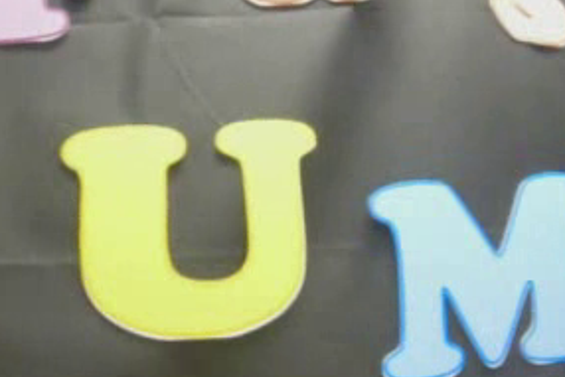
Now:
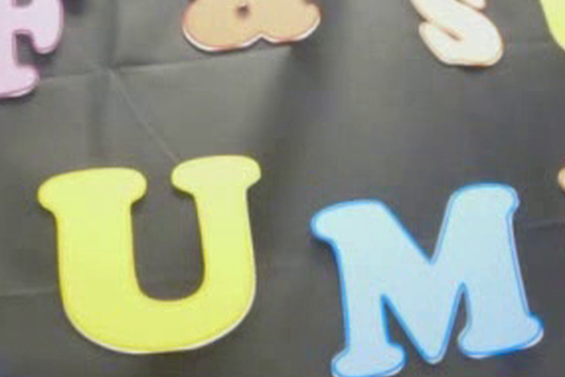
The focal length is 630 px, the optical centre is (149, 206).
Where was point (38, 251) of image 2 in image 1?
[57, 216]
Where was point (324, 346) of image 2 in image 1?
[376, 342]
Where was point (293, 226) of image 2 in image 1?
[347, 204]
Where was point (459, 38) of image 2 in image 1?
[530, 15]
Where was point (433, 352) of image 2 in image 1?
[493, 355]
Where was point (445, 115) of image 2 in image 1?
[514, 96]
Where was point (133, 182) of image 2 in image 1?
[171, 143]
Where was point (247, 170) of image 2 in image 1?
[302, 137]
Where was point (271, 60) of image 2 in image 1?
[330, 21]
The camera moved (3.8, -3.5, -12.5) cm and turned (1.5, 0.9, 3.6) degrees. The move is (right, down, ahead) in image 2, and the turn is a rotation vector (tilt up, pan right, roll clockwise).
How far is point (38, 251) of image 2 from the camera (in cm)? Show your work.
In image 1: (57, 216)
Lens distortion: too large to triangulate
Depth ≈ 97.9 cm
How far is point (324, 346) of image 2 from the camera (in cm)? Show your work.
In image 1: (376, 342)
Lens distortion: too large to triangulate
Depth ≈ 89.6 cm
